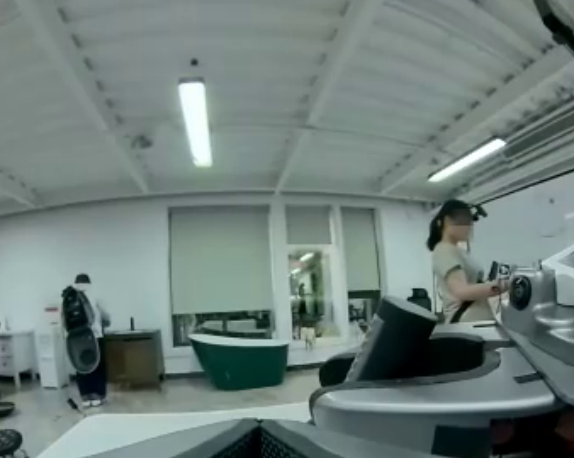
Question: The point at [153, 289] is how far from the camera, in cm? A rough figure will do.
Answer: 329 cm

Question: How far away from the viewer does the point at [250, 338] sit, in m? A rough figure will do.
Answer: 3.49 m

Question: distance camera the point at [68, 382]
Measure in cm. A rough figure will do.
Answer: 230 cm

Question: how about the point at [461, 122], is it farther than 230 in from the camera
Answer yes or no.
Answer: No

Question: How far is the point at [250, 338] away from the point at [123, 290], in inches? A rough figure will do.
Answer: 79 in

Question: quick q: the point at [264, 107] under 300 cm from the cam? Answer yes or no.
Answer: Yes

